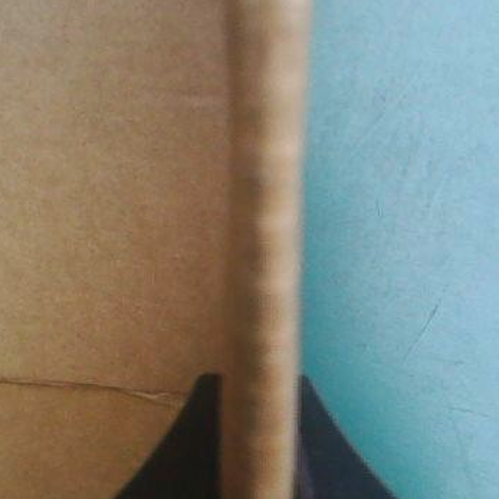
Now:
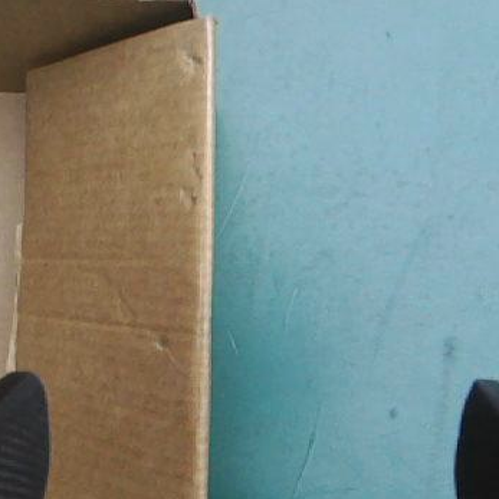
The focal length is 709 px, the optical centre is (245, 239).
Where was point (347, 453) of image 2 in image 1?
[464, 330]
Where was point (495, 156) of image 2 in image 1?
out of view
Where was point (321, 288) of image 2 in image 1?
[470, 178]
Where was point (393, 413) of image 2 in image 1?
out of view
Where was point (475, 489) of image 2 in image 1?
on the gripper
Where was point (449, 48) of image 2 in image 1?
out of view
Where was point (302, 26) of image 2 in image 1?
out of view
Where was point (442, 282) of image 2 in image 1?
out of view
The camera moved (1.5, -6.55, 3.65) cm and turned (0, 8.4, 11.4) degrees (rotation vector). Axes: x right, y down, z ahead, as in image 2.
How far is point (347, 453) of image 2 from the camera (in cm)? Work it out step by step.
Match in image 1: (464, 330)
Lens distortion: small
Corrected for the turn = (464, 330) rotated by (0, -8.4, -11.4) degrees = (368, 293)
Shift in y = 293 − 453 = -160 px
Pixels from centre = 293 − 239 = 54 px
Depth = (focal length × move down − pixels from centre × move ahead) / shift = (709 × (-6.55) − 54 × 3.65) / (-160) = (-4643.95 − 197.1) / (-160) = -4841.05 / (-160) = 30.3 cm
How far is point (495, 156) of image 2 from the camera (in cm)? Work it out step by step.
Match in image 1: out of view, so can't triangulate
Depth ≈ 31.8 cm
